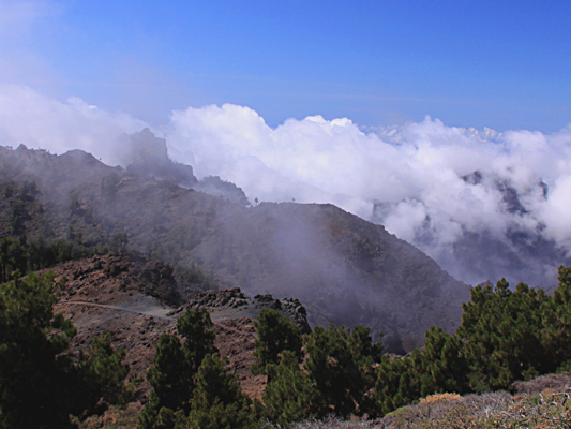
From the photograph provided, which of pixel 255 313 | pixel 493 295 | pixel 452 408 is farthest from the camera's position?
pixel 255 313

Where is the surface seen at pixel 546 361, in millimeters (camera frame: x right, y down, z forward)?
(8281, 4671, 16124)

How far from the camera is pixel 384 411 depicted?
16796 millimetres

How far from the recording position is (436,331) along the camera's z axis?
1798 cm

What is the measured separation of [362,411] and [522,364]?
5.50 m

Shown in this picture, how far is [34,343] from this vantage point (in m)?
15.0

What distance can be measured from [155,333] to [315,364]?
29.0 meters

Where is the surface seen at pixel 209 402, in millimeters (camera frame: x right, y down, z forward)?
(-2907, 7191, 19573)

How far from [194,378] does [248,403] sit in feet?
11.6

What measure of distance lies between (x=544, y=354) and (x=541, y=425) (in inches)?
345

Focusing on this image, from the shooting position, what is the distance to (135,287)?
192ft

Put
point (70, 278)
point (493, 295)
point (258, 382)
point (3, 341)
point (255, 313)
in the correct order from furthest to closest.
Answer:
point (70, 278) → point (255, 313) → point (258, 382) → point (493, 295) → point (3, 341)

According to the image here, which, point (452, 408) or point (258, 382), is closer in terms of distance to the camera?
point (452, 408)

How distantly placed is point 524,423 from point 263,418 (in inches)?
423

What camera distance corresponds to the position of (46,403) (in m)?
15.2

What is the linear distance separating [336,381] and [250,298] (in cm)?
3782

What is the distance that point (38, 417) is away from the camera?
15067 millimetres

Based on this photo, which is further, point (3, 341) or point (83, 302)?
point (83, 302)

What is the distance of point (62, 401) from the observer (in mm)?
15084

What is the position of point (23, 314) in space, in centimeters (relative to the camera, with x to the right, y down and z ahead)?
(-759, 290, 1486)

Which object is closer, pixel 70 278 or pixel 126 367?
pixel 126 367

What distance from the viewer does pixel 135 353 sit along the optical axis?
40548mm

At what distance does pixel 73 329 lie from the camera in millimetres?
15411
